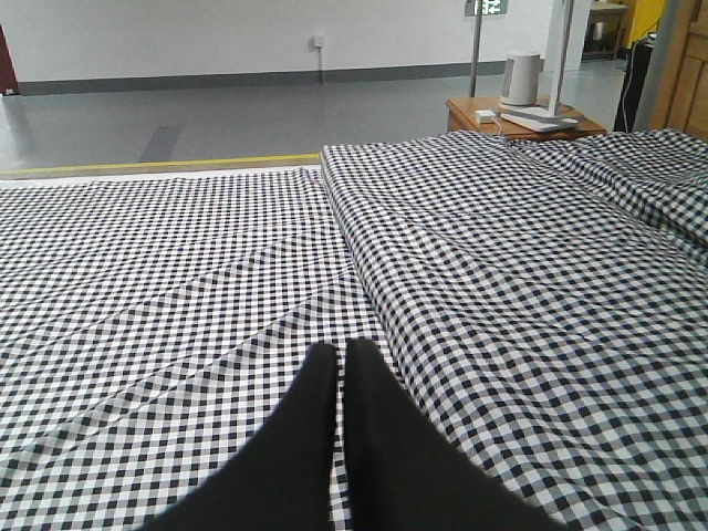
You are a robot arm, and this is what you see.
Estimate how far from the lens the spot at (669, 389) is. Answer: 586 mm
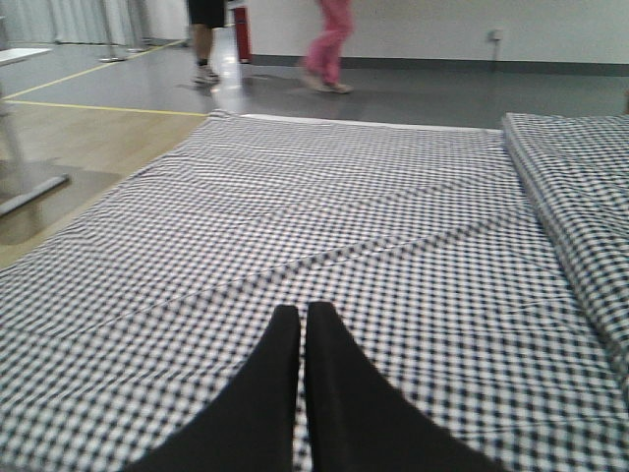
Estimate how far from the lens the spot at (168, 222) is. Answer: 1090 mm
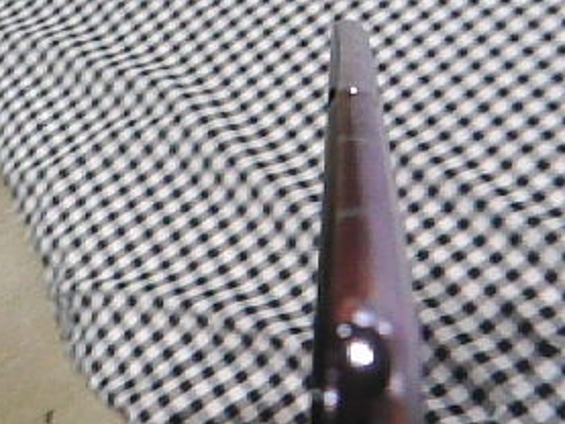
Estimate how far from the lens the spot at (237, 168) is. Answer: 884 mm
